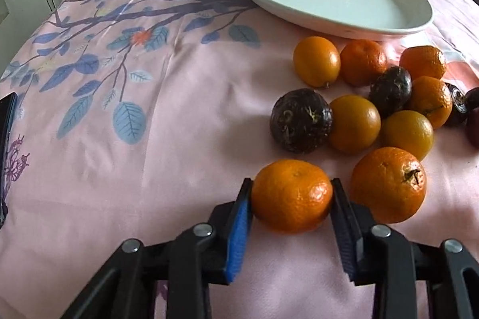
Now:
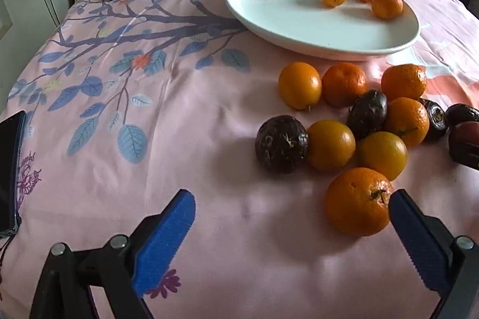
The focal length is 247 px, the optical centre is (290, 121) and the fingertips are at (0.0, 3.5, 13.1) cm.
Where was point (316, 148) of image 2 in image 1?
[338, 126]
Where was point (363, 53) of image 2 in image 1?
[380, 31]
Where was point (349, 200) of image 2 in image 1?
[380, 181]
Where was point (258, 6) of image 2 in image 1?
out of view
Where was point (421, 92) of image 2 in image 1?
[441, 74]
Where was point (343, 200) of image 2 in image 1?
[373, 182]
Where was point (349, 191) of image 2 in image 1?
[380, 172]
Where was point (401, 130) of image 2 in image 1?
[427, 109]
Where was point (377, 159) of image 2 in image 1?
[404, 139]
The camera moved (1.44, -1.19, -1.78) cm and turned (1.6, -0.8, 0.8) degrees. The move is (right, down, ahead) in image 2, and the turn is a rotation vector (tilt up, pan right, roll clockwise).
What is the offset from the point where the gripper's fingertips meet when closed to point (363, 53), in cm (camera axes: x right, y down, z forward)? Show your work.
In image 1: (380, 31)
Lens distortion: too large to triangulate
Depth: about 21.4 cm
Right of the camera: about 6.7 cm
Down from the camera: about -6.3 cm
Offset = (right, down, depth) - fingertips = (6.7, -6.3, 21.4) - (0.0, 3.5, 13.1) = (6.7, -9.8, 8.3) cm
Is that point where the fingertips would close? no
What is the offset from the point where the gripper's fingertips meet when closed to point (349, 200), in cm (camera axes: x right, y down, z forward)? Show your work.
In image 1: (380, 181)
Lens distortion: too large to triangulate
Depth: about 13.1 cm
Right of the camera: about 3.3 cm
Down from the camera: about 4.4 cm
Offset = (right, down, depth) - fingertips = (3.3, 4.4, 13.1) - (0.0, 3.5, 13.1) = (3.3, 0.9, 0.0) cm
Is that point where the fingertips would close? maybe
